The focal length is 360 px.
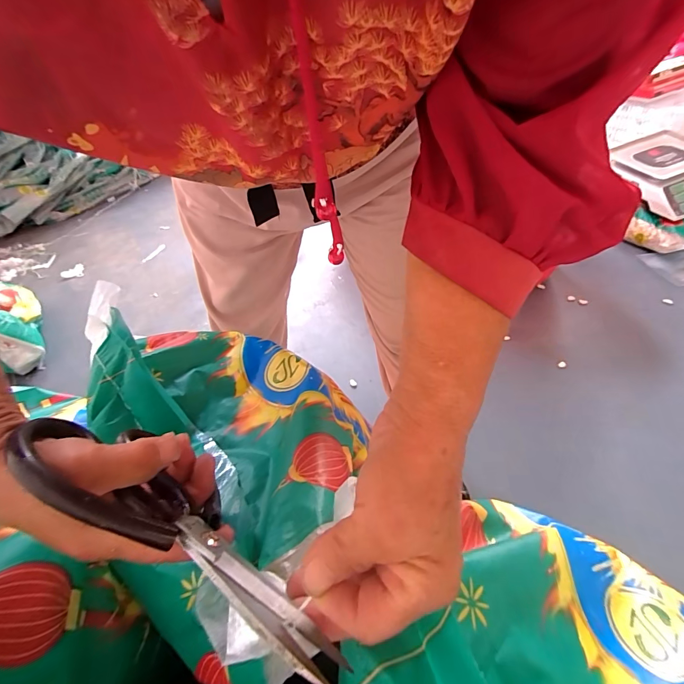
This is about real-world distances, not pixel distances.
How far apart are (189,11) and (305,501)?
0.899 feet

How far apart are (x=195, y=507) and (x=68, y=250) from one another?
6.259 feet

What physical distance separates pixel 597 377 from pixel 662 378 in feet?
0.507

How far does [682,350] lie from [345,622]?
123.4cm

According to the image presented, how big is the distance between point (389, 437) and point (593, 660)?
20.6 cm

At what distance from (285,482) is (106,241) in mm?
1860

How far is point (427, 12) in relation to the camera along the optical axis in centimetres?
13.7

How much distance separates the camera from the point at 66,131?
0.178 m

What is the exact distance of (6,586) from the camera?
0.224m

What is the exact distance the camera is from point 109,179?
1980 mm

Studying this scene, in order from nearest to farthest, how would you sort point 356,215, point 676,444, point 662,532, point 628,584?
point 628,584 < point 356,215 < point 662,532 < point 676,444

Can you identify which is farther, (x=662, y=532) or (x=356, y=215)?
(x=662, y=532)

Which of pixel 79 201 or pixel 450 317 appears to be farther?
pixel 79 201

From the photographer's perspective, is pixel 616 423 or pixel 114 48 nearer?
pixel 114 48

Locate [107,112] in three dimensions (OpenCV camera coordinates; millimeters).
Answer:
(-122, -119, 176)

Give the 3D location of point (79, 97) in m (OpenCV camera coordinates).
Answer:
(-0.128, -0.119, 0.164)

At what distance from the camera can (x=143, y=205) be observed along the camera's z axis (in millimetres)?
1938

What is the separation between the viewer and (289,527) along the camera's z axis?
0.243 metres

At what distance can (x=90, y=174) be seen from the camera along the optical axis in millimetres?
1858

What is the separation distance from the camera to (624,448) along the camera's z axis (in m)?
0.837

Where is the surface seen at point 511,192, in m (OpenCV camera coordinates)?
(0.077, -0.069, 0.163)

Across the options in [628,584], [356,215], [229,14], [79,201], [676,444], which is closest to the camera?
[229,14]

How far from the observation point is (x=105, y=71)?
0.161 meters
